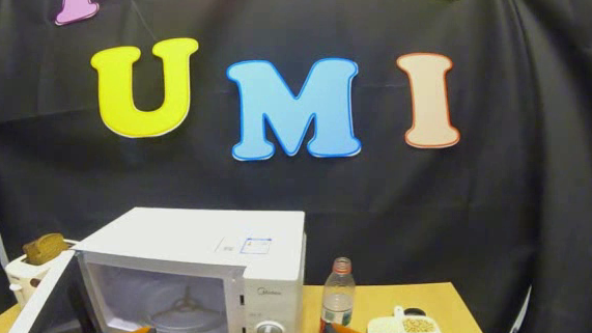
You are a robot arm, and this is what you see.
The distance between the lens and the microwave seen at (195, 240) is 55.8 cm.
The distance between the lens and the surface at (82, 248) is 48.2 cm.
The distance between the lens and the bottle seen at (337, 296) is 54.7 cm.
